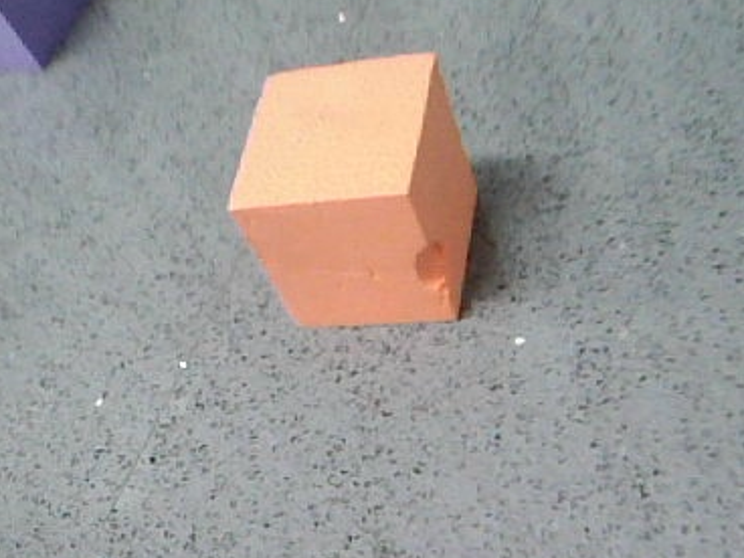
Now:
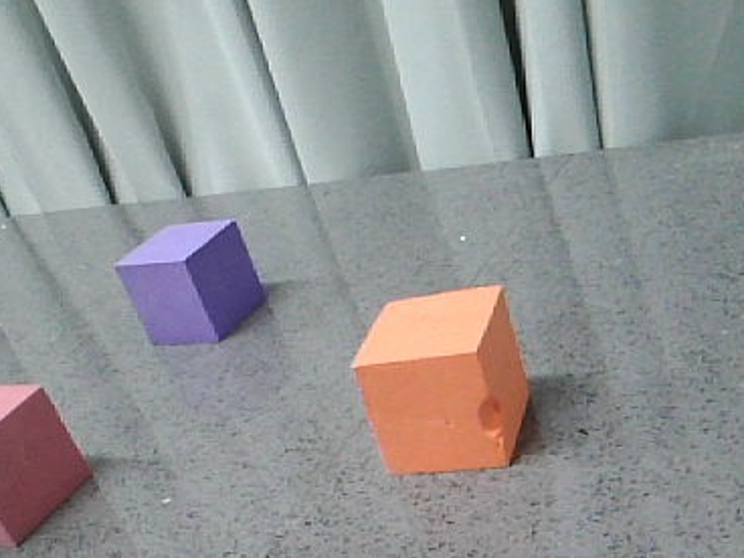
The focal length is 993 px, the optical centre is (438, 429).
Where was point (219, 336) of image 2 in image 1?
[40, 61]
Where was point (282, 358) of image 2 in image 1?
[134, 107]
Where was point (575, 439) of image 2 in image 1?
[543, 276]
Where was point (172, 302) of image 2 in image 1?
out of view
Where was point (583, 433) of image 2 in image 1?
[553, 266]
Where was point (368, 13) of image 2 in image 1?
out of view
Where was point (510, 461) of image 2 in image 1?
[458, 314]
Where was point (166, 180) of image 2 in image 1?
out of view
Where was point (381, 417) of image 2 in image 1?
[280, 266]
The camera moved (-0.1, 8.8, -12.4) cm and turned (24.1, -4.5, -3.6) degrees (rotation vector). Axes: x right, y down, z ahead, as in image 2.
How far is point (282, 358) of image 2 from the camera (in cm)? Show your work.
Same point in image 1: (134, 107)
Lens distortion: small
Corrected for the turn = (134, 107) rotated by (-24.1, 4.5, 3.6) degrees = (237, 523)
Parallax in y = 523 - 358 = 165 px
Pixels from centre = 523 - 429 = 94 px
Depth = (focal length × move down - pixels from centre × move ahead) / parallax = (993 × 8.8 - 94 × (-12.4)) / 165 = (8738.4 - (-1165.6)) / 165 = 9904 / 165 = 60.0 cm
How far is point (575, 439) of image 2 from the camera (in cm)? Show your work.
Same point in image 1: (543, 276)
Lens distortion: small
Corrected for the turn = (543, 276) rotated by (-24.1, 4.5, 3.6) degrees = (624, 712)
Parallax in y = 712 - 439 = 273 px
Pixels from centre = 712 - 429 = 283 px
Depth = (focal length × move down - pixels from centre × move ahead) / parallax = (993 × 8.8 - 283 × (-12.4)) / 273 = (8738.4 - (-3509.2)) / 273 = 12247.6 / 273 = 44.9 cm
